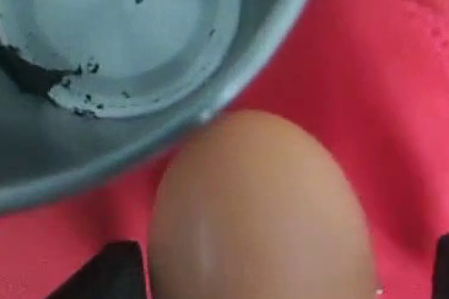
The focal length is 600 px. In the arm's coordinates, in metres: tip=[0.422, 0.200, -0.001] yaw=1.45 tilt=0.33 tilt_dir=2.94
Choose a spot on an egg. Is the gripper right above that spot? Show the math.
Egg: pixel (258, 260)
Where the gripper would land: (288, 282)
Offset right in the picture ≈ -0.006 m
Offset up in the picture ≈ 0.010 m
Picture right, in the arm's axes = (cos(yaw), sin(yaw)) = (cos(1.45), sin(1.45)) = (0.121, 0.993)
Picture up, in the arm's axes = (-sin(yaw), cos(yaw)) = (-0.993, 0.121)
Move = offset right × picture right + offset up × picture up = -0.006 × (0.121, 0.993) + 0.010 × (-0.993, 0.121) = (-0.011, -0.005) m
Goal = tip + move = (0.422, 0.200) + (-0.011, -0.005) = (0.411, 0.195) m
Distance to move = √((-0.011)² + (-0.005)²) = 0.012 m
Lined up (within 0.02 m)? 0.012 < 0.02, so yes
